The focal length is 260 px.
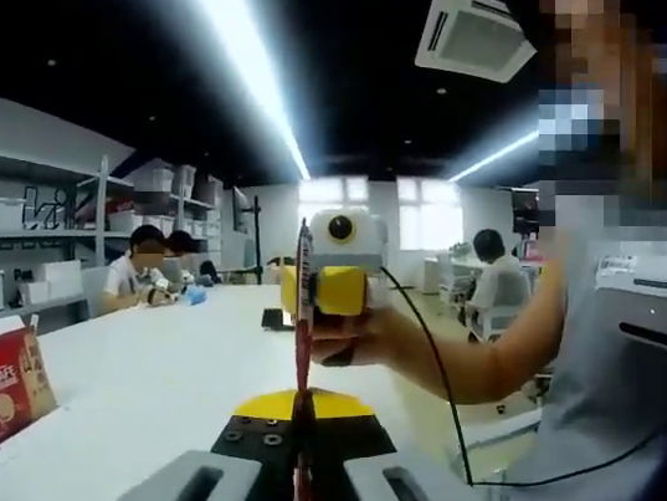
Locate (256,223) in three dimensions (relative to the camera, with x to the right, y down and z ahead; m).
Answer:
(-0.667, -0.243, 2.217)

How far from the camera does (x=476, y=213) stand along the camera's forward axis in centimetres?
508.8

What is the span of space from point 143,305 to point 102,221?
133.6cm

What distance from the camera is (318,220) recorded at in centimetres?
25.1

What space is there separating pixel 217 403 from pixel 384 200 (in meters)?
5.111

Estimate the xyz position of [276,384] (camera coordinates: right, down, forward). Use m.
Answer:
(-0.114, 0.272, 0.477)

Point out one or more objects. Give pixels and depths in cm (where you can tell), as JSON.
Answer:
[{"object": "white table", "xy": [159, 378], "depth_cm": 43.7}, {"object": "thin red coffee pouch", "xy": [302, 328]}]

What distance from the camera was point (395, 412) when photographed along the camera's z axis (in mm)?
378

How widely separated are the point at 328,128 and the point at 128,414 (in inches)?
151.13

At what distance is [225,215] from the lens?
15.884ft

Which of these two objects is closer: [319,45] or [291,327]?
[291,327]

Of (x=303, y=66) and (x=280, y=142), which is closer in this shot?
(x=303, y=66)

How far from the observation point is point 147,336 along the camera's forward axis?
687 millimetres

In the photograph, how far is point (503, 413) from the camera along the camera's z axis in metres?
1.210

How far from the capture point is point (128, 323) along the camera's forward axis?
788mm

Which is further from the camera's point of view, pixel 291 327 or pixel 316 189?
pixel 316 189

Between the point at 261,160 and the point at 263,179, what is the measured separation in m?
0.663

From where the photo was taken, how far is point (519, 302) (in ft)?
4.577
